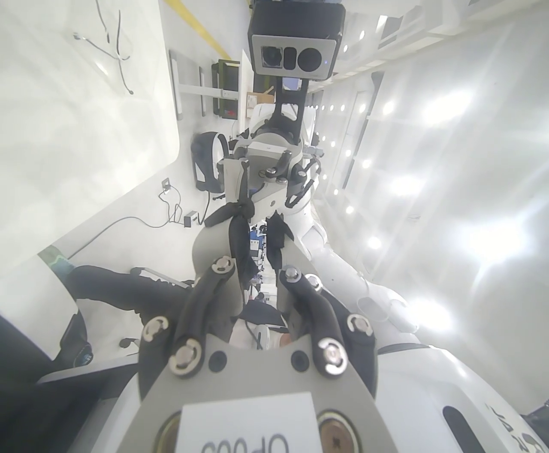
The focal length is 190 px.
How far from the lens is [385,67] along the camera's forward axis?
456.2 centimetres

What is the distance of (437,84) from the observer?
3552 mm

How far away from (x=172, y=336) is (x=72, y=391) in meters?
0.621

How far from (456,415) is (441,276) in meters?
4.326

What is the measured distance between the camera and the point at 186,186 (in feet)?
6.924

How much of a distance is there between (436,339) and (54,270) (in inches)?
199.60

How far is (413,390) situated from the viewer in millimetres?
285

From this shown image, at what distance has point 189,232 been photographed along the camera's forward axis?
234.4 centimetres

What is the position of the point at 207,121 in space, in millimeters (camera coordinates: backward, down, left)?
(-2520, -1364, 742)

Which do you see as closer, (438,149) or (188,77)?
(188,77)

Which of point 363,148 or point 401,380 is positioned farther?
point 363,148

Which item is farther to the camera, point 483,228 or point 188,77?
point 483,228

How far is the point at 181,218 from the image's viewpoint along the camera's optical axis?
2.076 meters

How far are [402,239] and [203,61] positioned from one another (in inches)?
183.33

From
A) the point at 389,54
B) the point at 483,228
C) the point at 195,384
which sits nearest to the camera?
the point at 195,384

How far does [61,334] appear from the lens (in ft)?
1.774

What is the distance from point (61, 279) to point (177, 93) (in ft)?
5.573

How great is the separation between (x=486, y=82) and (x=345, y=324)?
506.4cm

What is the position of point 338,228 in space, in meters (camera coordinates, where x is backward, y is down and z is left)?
(-5.738, 0.087, -2.243)

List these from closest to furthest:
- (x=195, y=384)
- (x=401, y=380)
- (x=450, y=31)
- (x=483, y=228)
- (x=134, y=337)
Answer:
1. (x=195, y=384)
2. (x=401, y=380)
3. (x=134, y=337)
4. (x=483, y=228)
5. (x=450, y=31)

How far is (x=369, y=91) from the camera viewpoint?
16.363 ft

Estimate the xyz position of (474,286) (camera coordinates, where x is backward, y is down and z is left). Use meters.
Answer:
(-2.984, 0.955, -3.280)

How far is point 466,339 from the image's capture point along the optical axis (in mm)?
3038
